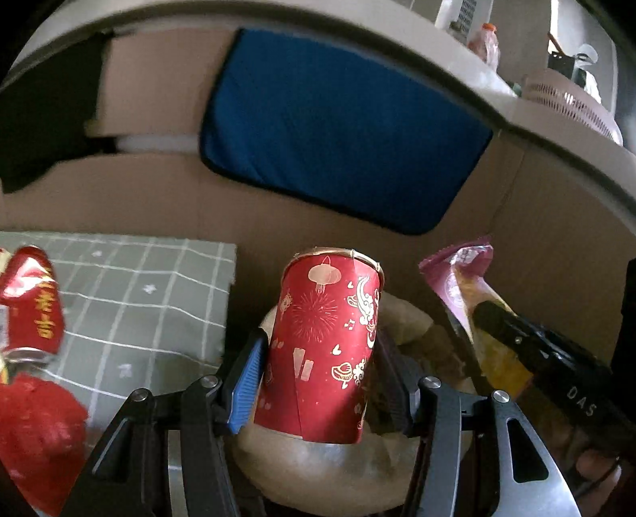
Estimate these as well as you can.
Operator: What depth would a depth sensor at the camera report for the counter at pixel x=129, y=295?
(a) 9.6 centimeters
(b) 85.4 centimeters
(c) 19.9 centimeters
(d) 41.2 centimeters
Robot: (c)
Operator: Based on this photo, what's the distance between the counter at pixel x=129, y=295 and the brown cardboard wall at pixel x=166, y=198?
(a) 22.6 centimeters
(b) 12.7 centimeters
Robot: (b)
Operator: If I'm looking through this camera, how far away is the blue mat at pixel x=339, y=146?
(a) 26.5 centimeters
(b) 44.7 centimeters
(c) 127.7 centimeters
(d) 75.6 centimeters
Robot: (a)
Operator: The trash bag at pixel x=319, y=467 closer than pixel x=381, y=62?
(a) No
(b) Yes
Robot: (b)
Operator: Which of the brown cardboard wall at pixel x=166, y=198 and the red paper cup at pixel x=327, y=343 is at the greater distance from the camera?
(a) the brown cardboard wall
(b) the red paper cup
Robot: (a)
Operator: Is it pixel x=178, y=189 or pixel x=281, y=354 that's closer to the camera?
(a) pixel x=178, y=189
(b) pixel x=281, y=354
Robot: (b)
